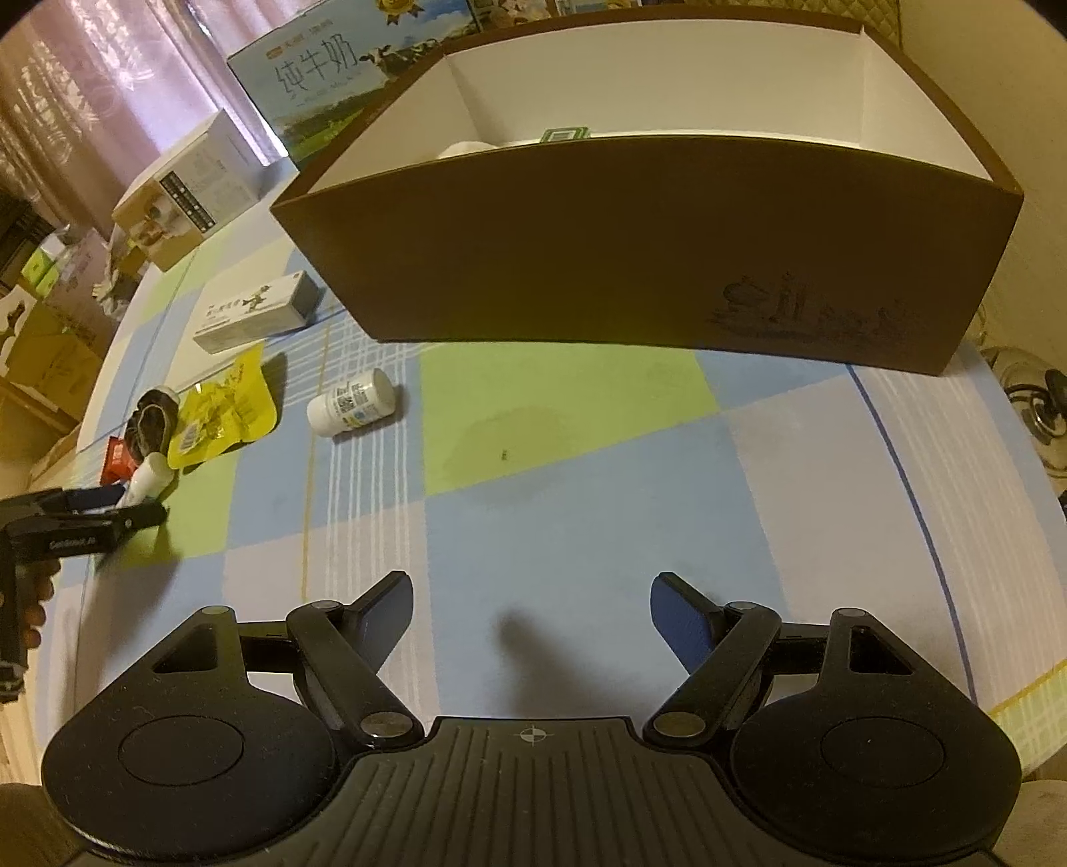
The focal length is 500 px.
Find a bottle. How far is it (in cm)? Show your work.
Position in the image: (352, 402)
Endpoints: (342, 381), (362, 428)
Apparent span = √((362 - 342)² + (428 - 381)²) = 51 px
Real span ≈ 2.8 cm
Depth = focal length × real span / apparent span = 500 × 2.8 / 51 = 27.5 cm
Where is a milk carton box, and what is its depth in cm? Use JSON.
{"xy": [334, 74], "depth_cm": 41.4}
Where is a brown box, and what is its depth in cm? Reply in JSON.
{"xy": [654, 247], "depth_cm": 18.7}
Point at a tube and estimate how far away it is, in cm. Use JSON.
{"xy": [149, 477], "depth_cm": 29.6}
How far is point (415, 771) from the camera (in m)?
0.049
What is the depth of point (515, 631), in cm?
20.2
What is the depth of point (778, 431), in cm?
20.8
